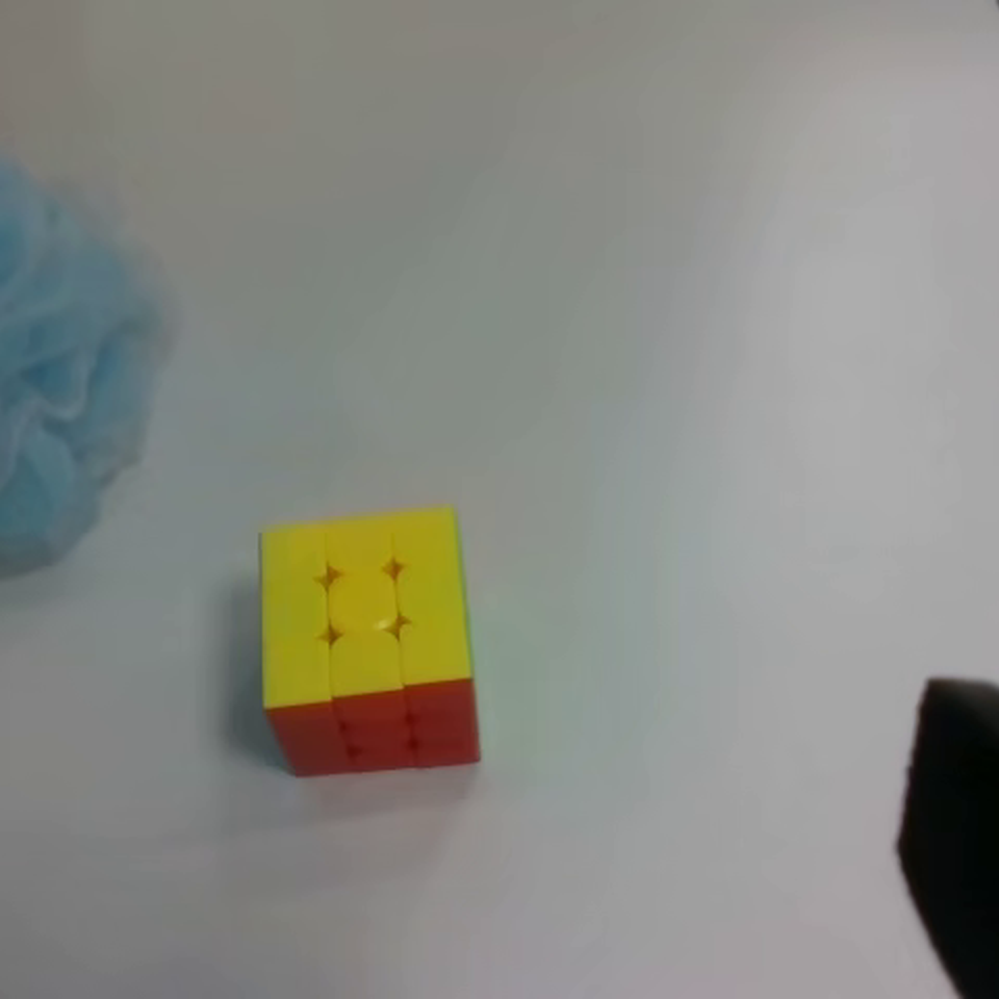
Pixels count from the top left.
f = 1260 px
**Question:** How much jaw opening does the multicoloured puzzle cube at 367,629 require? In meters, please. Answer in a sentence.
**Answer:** In reality, the multicoloured puzzle cube at 367,629 is 0.04 m wide.

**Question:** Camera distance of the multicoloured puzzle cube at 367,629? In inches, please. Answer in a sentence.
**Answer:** The multicoloured puzzle cube at 367,629 lies at roughly 10 in from the camera.

